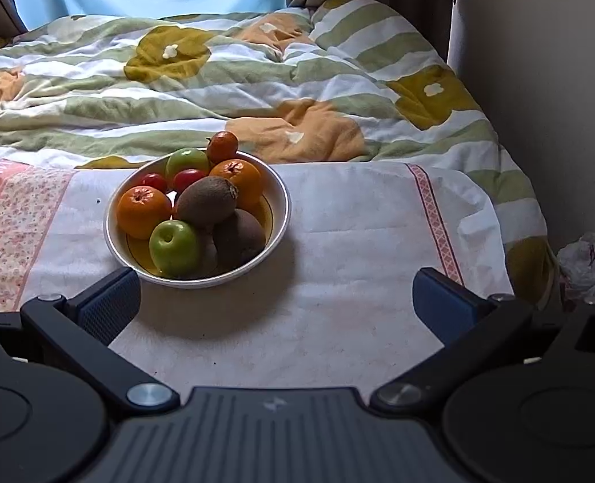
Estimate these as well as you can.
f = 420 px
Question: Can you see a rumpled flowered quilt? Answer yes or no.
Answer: Yes.

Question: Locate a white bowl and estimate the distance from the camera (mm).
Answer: (280, 214), 446 mm

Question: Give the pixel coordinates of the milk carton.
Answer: This photo doesn't show any milk carton.

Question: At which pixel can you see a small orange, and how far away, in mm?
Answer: (223, 146), 466 mm

